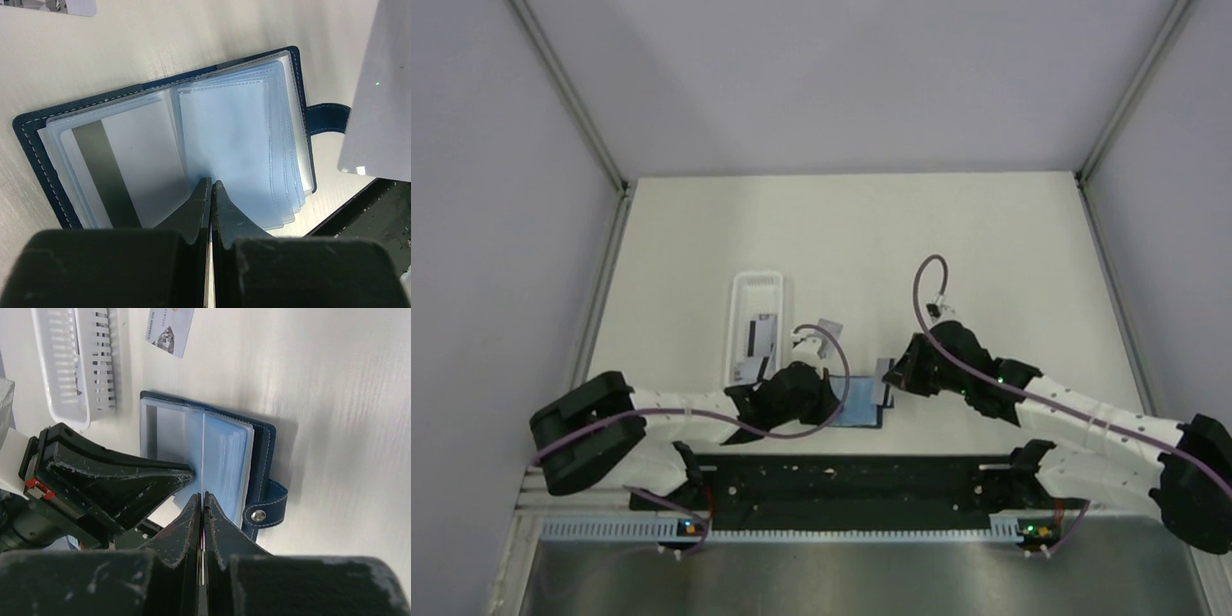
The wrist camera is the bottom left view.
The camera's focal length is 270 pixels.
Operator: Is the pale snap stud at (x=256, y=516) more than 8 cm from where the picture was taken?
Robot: yes
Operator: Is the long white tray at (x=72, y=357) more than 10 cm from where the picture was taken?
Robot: yes
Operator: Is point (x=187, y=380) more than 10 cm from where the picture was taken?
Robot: yes
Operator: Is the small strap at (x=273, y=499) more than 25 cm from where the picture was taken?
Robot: no
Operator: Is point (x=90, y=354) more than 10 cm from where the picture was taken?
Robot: yes
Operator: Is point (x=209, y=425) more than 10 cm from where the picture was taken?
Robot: yes
